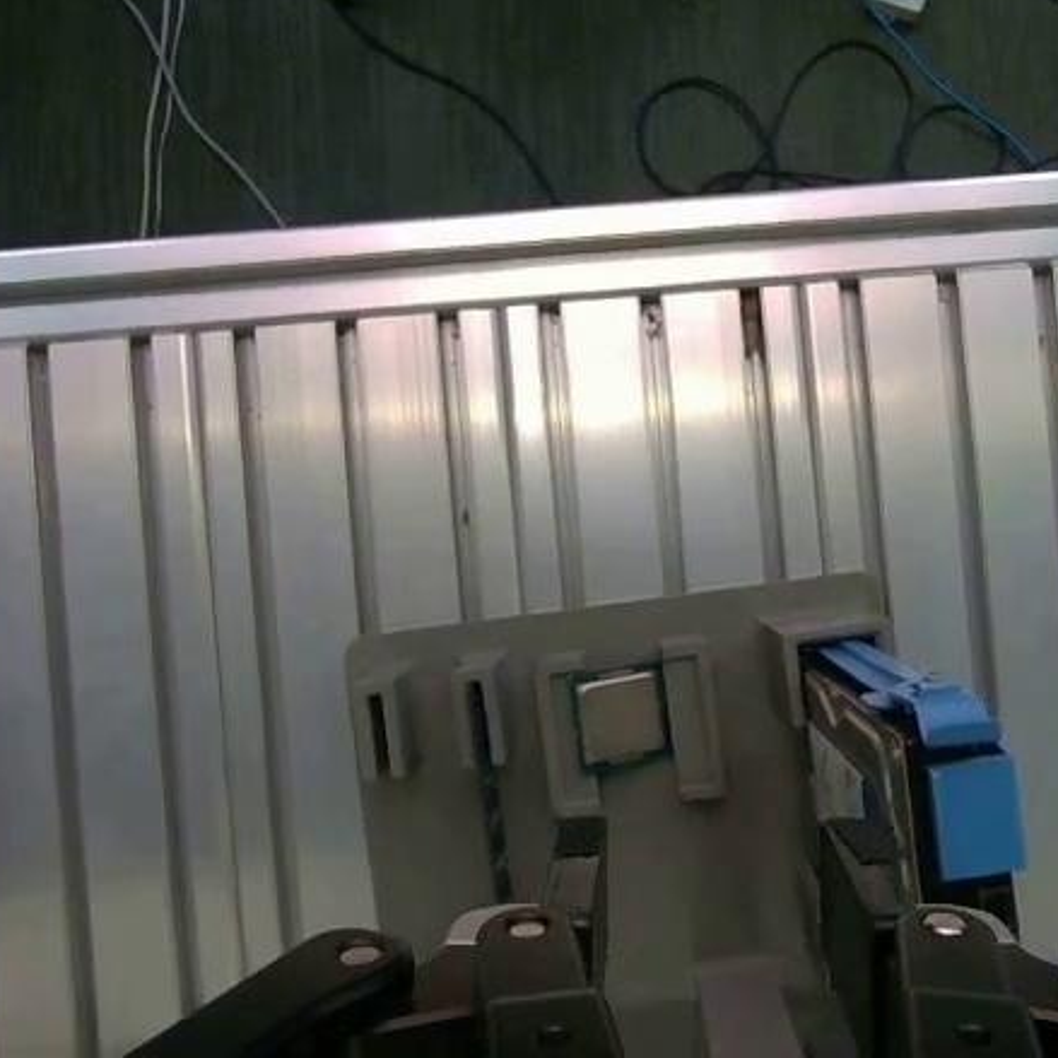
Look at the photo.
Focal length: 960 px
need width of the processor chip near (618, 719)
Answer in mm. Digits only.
32
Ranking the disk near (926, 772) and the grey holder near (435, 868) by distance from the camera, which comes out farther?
grey holder
